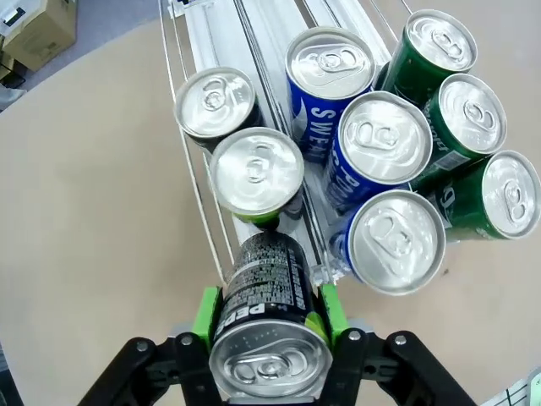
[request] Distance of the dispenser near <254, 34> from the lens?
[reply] About 31.3 cm from the camera.
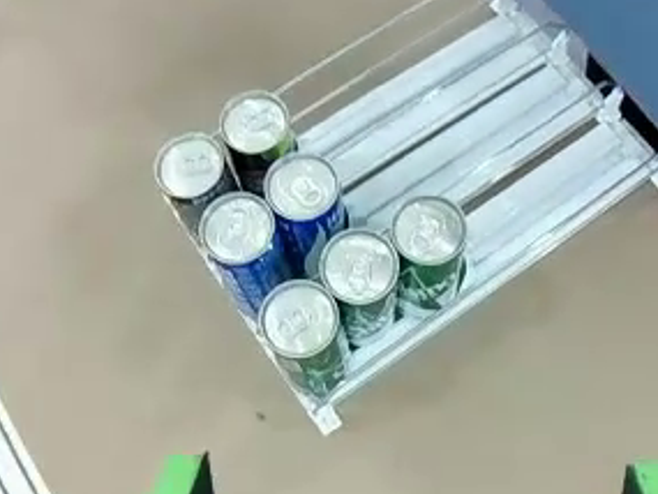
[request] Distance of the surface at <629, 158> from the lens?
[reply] About 70.0 cm from the camera.
